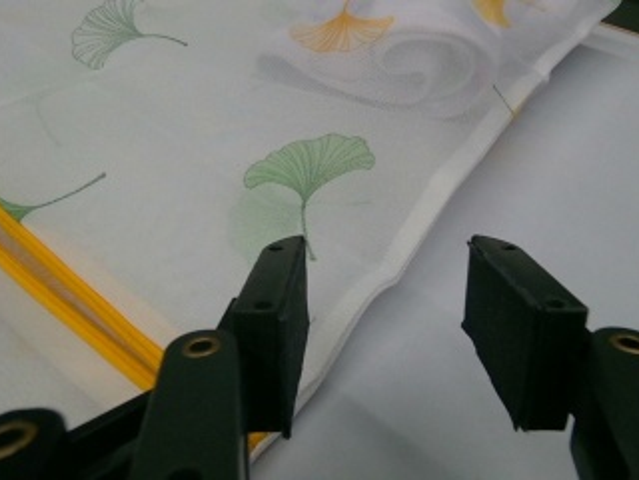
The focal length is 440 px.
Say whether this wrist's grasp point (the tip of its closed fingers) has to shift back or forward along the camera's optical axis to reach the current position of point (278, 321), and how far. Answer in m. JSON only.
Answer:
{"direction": "back", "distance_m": 0.041}

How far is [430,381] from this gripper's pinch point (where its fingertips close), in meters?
0.056

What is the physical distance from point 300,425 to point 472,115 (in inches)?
6.81

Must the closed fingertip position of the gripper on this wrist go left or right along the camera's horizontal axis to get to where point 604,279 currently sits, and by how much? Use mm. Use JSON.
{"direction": "right", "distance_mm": 102}

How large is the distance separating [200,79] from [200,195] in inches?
3.54

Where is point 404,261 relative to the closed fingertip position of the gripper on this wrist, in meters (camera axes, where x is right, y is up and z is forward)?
(0.015, -0.002, 0.052)

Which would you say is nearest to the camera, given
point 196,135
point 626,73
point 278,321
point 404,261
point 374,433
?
point 278,321

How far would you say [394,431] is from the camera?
13.3 centimetres

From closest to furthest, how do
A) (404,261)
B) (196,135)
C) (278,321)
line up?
(278,321) → (404,261) → (196,135)

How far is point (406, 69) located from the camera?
9.18 inches

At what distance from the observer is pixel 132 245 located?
178mm

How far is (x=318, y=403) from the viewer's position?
5.51 inches

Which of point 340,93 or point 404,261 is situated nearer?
point 404,261

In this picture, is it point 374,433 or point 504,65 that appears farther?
point 504,65

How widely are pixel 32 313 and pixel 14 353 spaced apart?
0.015 m

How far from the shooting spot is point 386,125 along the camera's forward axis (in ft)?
0.739

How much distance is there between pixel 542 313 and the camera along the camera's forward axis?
0.212 ft

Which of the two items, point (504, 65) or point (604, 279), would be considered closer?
point (604, 279)

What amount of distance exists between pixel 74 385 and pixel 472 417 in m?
0.127

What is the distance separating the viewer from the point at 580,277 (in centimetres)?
17.4

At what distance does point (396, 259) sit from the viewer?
16.8cm

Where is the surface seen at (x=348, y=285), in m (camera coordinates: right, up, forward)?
(0.011, -0.017, 0.166)

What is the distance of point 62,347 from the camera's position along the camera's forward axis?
0.151 m

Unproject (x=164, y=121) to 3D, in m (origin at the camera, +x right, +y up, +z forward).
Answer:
(-0.078, 0.061, 0.226)

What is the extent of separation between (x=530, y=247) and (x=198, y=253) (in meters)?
0.140

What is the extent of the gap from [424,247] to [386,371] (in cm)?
6.0

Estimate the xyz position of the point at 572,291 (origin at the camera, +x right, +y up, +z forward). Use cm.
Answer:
(10.3, -2.1, 16.9)
